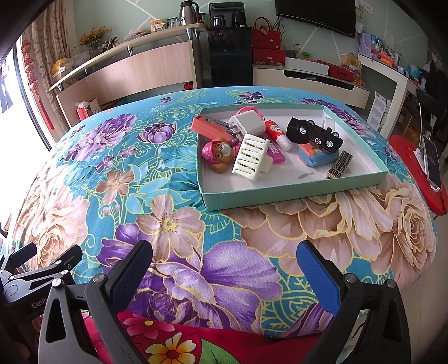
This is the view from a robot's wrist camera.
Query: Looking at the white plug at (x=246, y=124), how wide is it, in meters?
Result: 0.050
